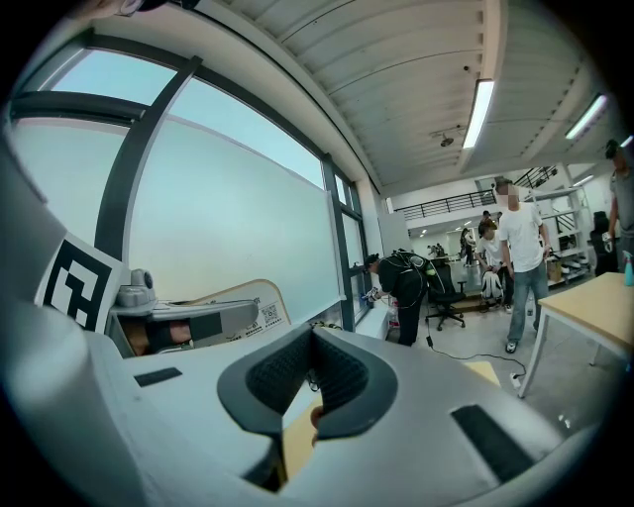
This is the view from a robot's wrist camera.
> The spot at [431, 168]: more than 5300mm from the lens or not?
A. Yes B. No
B.
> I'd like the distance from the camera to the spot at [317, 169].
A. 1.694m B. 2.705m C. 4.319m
A.
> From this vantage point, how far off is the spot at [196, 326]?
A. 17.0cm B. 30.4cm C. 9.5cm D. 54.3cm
C.
